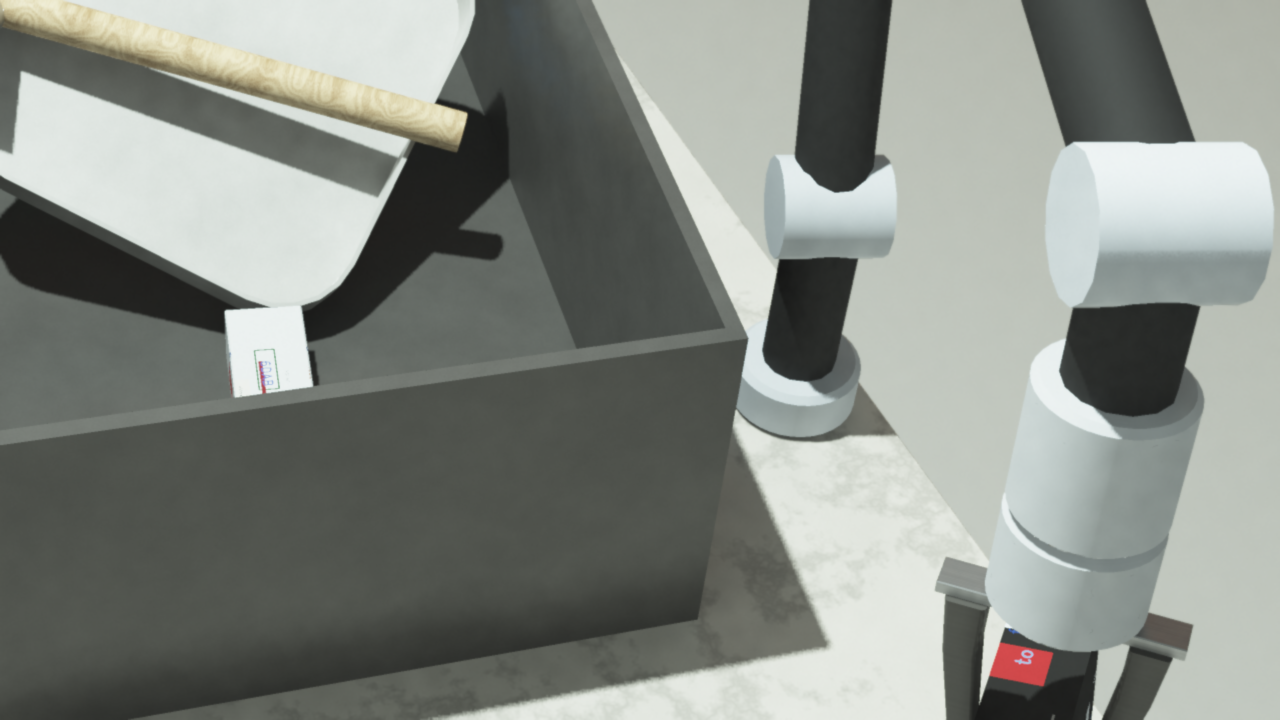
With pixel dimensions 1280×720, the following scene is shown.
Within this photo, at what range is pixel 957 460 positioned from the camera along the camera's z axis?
2.75 metres

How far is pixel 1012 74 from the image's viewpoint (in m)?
3.29

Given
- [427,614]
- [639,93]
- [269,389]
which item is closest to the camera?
[427,614]

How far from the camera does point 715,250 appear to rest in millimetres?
1558

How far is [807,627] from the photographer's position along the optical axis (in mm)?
1340

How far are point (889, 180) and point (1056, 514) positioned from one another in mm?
462

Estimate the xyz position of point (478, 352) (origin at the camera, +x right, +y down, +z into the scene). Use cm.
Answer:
(-9.9, -0.5, 146.5)

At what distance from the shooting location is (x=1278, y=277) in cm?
303.9

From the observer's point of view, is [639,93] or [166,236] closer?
[166,236]

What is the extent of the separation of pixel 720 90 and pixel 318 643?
6.667ft

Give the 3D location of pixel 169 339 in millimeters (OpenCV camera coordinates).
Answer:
(-285, -12, 1447)

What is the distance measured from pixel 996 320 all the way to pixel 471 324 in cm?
154.6

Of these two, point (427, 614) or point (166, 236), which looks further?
point (166, 236)

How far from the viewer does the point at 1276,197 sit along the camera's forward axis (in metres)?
3.15

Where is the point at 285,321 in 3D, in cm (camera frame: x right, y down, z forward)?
(-21.0, -2.3, 141.3)

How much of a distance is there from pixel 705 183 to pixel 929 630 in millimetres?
393

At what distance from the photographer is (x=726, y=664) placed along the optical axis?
4.315 ft

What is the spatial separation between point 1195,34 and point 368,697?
240.8 cm

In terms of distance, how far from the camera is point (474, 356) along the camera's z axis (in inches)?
57.56

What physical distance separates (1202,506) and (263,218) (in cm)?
156.2

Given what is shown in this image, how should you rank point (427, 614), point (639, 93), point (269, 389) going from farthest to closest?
point (639, 93), point (269, 389), point (427, 614)

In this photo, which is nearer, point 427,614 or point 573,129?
point 427,614

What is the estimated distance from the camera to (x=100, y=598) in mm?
1177
